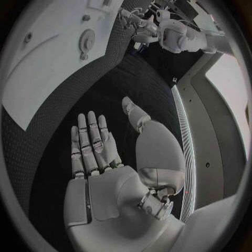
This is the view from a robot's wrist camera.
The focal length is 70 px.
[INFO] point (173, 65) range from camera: 108.5 cm
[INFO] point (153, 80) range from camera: 116.5 cm
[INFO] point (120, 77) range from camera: 86.6 cm
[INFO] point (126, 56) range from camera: 109.7 cm
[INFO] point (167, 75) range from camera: 130.9 cm
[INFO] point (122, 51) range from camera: 44.6 cm
